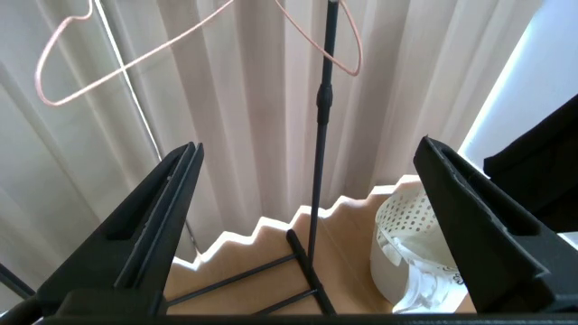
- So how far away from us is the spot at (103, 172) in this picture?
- About 32.2 inches from the camera.
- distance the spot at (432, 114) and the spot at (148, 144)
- Roughly 43.8 inches.
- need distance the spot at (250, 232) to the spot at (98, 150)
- It's about 27.0 inches.
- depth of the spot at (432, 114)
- Maybe 49.8 inches.
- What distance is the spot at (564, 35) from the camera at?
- Close to 43.0 inches.
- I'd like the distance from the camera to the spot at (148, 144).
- Looks like 31.0 inches.
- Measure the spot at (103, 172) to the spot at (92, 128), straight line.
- Close to 5.7 inches.
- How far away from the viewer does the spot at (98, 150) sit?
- 30.5 inches from the camera.
